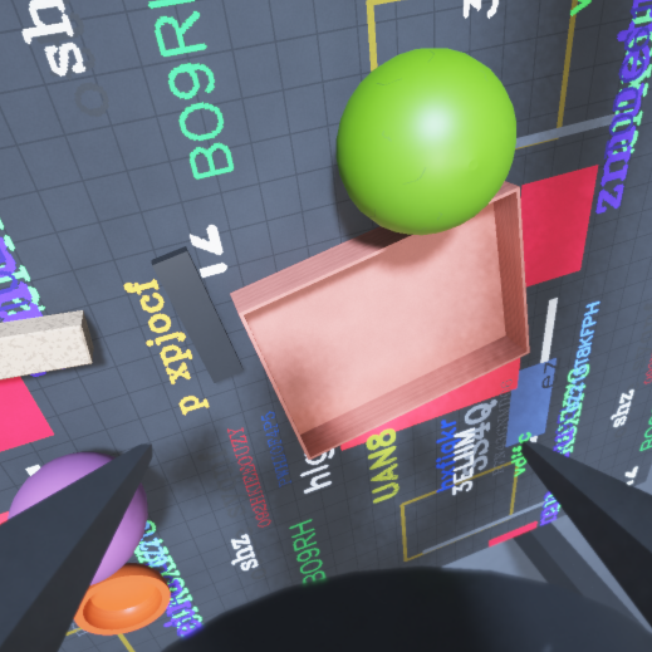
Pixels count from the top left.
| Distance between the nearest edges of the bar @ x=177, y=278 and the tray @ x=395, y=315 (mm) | 9mm |
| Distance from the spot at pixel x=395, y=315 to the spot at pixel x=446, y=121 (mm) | 118mm |
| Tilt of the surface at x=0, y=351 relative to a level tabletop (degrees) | 0° |
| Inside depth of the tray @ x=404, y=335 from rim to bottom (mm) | 18mm |
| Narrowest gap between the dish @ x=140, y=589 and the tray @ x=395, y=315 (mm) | 113mm |
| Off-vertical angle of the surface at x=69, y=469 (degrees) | 4° |
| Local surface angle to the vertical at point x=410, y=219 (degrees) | 40° |
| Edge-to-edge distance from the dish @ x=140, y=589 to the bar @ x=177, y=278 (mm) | 126mm |
